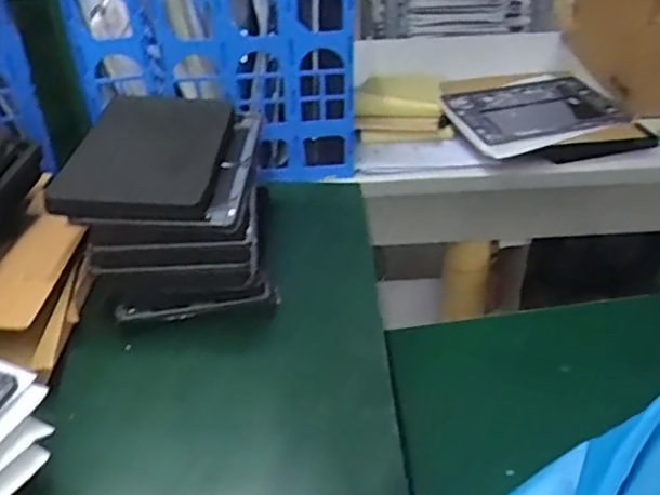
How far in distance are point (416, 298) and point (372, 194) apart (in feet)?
1.833

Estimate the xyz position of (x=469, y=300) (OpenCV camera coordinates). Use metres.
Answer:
(0.290, 0.112, 1.423)

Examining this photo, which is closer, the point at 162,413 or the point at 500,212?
the point at 162,413

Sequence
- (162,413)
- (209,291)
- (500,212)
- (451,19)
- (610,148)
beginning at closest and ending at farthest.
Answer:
(162,413)
(209,291)
(610,148)
(500,212)
(451,19)

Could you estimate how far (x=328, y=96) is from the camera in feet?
3.027

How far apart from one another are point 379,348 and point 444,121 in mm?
469

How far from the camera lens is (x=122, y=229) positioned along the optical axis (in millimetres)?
680

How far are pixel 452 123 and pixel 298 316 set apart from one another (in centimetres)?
46.0

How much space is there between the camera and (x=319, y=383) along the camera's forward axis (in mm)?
668

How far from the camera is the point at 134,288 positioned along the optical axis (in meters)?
0.717

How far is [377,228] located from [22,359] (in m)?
0.635

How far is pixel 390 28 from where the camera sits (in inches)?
86.58

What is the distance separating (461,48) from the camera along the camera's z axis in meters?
1.468

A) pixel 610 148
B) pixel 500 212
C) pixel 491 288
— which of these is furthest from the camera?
pixel 491 288

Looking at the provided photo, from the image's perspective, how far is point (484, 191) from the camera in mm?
1015

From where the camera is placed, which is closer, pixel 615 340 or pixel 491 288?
pixel 615 340

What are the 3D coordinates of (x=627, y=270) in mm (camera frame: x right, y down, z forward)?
(550, 43, 1261)

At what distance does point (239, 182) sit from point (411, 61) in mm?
848

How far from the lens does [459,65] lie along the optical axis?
151.3 centimetres

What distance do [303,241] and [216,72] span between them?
10.70 inches

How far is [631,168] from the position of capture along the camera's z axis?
995mm

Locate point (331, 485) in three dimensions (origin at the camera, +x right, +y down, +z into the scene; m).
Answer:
(0.001, 0.206, 0.589)

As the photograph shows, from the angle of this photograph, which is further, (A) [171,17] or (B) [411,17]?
(B) [411,17]
